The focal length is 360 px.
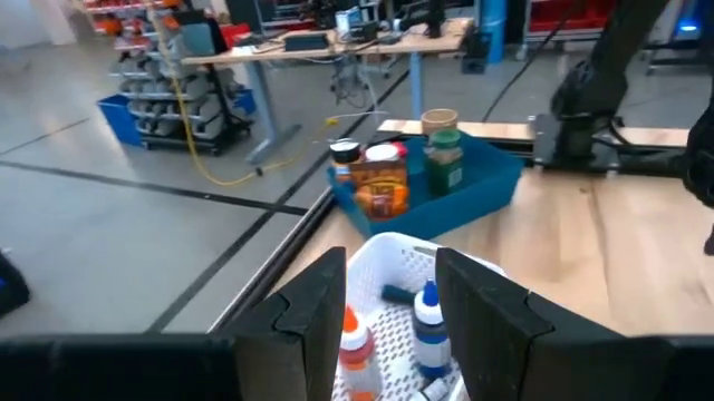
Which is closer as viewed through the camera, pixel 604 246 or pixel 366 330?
pixel 366 330

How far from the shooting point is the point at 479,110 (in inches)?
115.24

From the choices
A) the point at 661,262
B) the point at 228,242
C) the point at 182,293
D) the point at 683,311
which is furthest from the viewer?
the point at 228,242

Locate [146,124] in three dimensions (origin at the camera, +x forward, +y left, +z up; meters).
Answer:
(3.084, 1.835, 0.686)

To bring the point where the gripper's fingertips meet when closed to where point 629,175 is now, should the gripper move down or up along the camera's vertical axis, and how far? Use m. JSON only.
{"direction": "up", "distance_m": 0.064}

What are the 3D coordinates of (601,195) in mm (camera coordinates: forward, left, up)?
(540, -365, 13)

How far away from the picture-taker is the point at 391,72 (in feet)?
13.753

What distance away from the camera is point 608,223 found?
48.9 centimetres

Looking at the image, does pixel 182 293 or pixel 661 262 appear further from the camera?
pixel 182 293

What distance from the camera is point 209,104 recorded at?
2.882 m

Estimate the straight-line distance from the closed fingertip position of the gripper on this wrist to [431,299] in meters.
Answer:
0.201

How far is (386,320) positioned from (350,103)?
131.61 inches

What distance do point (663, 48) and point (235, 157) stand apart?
3.835 meters

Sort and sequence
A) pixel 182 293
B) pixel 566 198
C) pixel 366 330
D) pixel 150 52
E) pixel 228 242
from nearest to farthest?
pixel 366 330 → pixel 566 198 → pixel 182 293 → pixel 228 242 → pixel 150 52

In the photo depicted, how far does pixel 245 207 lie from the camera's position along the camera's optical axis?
2.262 meters

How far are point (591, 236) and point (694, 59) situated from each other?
3794 millimetres

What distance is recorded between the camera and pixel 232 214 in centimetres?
222.3

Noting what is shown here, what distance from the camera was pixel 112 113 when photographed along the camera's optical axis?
324.8 cm

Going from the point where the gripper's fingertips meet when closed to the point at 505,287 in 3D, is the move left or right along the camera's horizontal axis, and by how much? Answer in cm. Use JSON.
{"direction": "right", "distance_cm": 2.1}

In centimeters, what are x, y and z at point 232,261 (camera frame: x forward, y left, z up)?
(186.0, 65.7, -29.7)

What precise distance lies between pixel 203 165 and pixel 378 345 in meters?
2.813

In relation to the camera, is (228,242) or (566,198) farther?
(228,242)

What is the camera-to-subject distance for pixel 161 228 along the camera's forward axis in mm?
2196

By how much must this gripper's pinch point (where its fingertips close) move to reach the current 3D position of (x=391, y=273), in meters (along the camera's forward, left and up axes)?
(0.316, -0.026, -0.063)

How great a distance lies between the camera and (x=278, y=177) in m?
2.539

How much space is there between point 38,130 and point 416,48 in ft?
13.621
